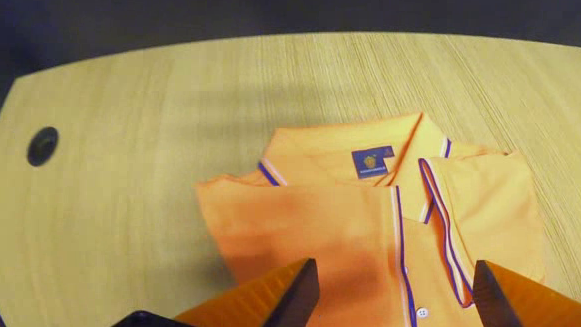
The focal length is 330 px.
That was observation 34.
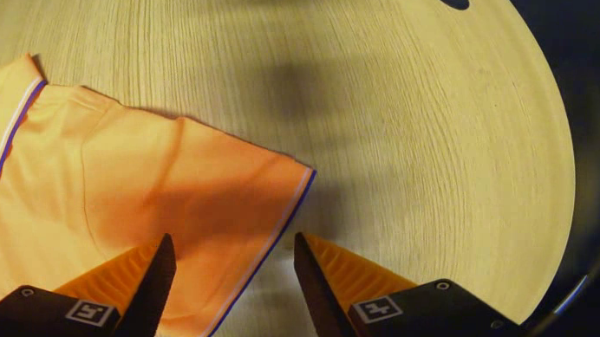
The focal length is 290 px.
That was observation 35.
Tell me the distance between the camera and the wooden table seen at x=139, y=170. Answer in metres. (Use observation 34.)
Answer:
About 0.302 m.
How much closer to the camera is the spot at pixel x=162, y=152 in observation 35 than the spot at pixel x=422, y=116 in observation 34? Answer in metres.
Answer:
0.172 m.
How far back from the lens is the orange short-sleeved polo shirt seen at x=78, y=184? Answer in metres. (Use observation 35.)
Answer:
About 0.129 m.
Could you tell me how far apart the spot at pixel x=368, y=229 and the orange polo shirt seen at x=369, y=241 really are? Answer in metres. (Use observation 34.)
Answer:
About 0.012 m.
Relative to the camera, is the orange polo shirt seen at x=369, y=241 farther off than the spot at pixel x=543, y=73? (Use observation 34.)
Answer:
No.
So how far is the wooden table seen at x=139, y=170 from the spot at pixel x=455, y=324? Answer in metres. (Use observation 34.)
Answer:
About 0.329 m.
